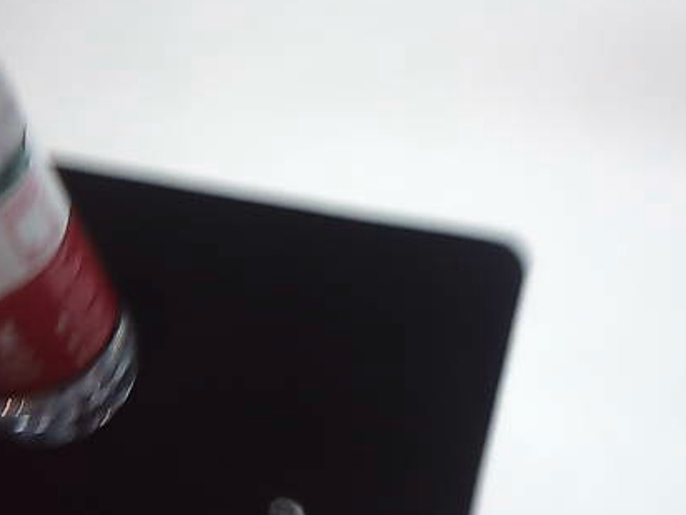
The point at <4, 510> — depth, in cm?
28.7 centimetres.

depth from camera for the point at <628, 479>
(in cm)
That's 28.1 centimetres.

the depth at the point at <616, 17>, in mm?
457 millimetres or so.

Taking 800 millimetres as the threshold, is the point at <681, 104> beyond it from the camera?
no

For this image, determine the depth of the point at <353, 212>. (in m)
Roughly 0.376 metres from the viewpoint.

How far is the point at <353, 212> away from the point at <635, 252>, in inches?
It's about 5.2 inches.

